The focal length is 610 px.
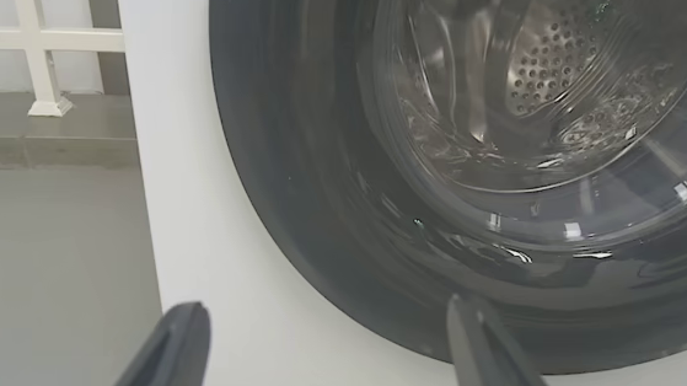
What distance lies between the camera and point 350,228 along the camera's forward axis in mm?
393

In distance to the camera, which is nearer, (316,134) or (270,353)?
(316,134)

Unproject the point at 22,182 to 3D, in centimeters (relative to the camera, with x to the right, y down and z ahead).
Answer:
(-54.1, -1.8, 101.6)

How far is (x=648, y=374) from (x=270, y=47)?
1.452 feet

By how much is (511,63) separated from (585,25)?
54 millimetres

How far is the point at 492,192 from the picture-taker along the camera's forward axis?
1.499 feet

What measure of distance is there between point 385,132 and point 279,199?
84 millimetres

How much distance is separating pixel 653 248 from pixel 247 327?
30.4cm

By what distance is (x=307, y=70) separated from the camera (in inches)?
13.70

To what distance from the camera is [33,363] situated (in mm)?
712

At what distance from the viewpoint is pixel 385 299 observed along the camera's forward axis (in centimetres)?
41.9

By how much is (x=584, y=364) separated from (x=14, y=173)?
3.122 ft

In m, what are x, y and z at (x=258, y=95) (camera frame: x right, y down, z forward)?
(-0.048, -0.054, 0.340)

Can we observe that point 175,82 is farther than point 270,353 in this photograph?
No

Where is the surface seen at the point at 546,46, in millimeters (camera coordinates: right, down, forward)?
(138, -101, 419)

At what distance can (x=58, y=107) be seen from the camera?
1023 millimetres

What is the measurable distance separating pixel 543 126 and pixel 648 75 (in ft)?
0.26

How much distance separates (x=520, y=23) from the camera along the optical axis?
40.7cm

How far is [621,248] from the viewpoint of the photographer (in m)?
0.44

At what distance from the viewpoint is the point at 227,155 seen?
0.38 metres
